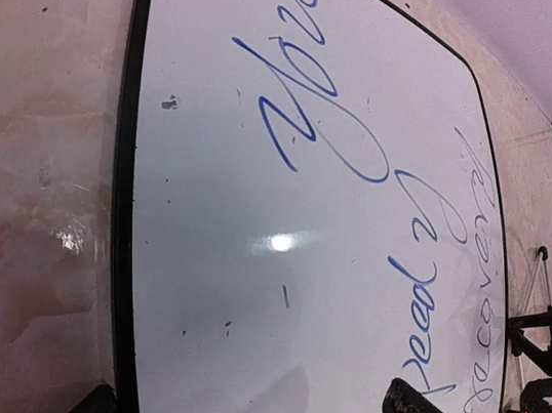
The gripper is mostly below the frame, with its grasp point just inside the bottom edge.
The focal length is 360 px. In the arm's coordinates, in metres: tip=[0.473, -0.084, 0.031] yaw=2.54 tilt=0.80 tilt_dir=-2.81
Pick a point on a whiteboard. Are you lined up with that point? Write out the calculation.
Whiteboard: at (319, 252)
Spot straight below the gripper: (214, 385)
Error right in the image ≈ 0.049 m
Error up in the image ≈ 0.047 m
Image right, in the arm's axes = (cos(yaw), sin(yaw)) = (cos(2.54), sin(2.54)) = (-0.824, 0.566)
Image up, in the arm's axes = (-sin(yaw), cos(yaw)) = (-0.566, -0.824)
Move = error right · image right + error up · image up = 0.049 · (-0.824, 0.566) + 0.047 · (-0.566, -0.824) = (-0.067, -0.011) m
Target = tip + move = (0.473, -0.084) + (-0.067, -0.011) = (0.406, -0.095) m
Distance to move = √((-0.067)² + (-0.011)²) = 0.068 m
Lined up (within 0.02 m)? 0.068 ≥ 0.02, so no
